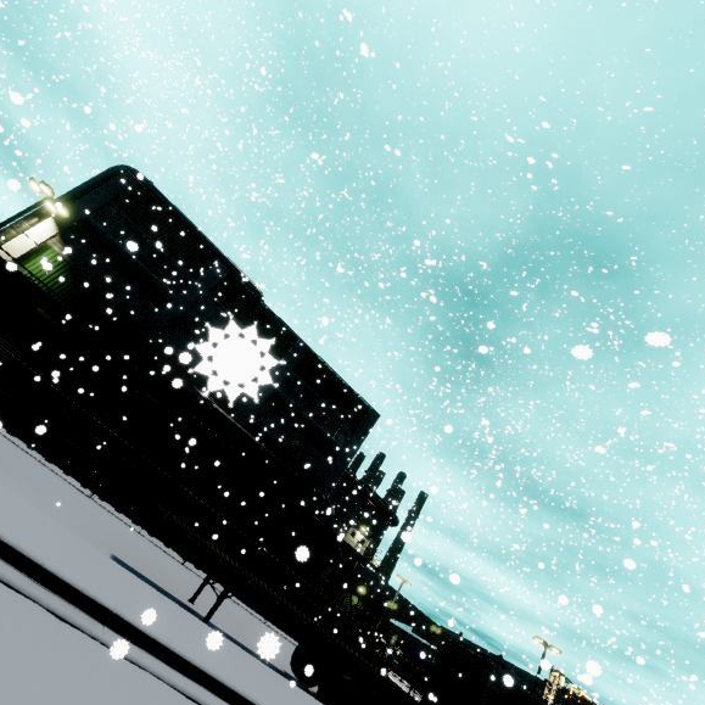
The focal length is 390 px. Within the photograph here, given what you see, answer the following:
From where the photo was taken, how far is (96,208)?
2430 cm

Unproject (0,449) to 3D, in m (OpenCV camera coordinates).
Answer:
(-10.70, 2.96, 11.48)

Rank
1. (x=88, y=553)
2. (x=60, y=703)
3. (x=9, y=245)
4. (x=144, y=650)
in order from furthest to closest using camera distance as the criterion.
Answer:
(x=9, y=245) > (x=88, y=553) > (x=144, y=650) > (x=60, y=703)

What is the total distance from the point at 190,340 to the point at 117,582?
67.7ft

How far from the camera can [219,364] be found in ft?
2.64

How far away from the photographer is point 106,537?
11.3 meters

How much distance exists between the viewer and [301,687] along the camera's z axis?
1180 centimetres

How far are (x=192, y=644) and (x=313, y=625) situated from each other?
5261 millimetres

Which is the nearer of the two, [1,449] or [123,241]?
[1,449]

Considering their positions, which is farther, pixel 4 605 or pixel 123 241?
pixel 123 241

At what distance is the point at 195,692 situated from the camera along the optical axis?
537 cm

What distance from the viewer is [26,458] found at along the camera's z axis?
1227 centimetres

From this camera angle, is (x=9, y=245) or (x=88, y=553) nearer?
(x=88, y=553)

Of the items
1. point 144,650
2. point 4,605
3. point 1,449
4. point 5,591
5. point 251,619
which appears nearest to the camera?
point 4,605

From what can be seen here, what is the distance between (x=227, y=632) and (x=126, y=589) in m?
6.59

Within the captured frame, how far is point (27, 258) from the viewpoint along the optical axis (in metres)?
22.0

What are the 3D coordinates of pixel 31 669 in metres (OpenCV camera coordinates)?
(-3.07, 3.02, 3.57)

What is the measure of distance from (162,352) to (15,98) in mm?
20574

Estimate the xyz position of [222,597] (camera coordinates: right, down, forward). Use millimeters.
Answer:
(-3368, 6287, 9784)

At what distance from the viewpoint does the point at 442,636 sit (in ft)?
225

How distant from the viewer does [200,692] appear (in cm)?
550

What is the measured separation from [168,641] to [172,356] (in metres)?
21.4

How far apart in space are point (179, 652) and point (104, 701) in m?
1.98
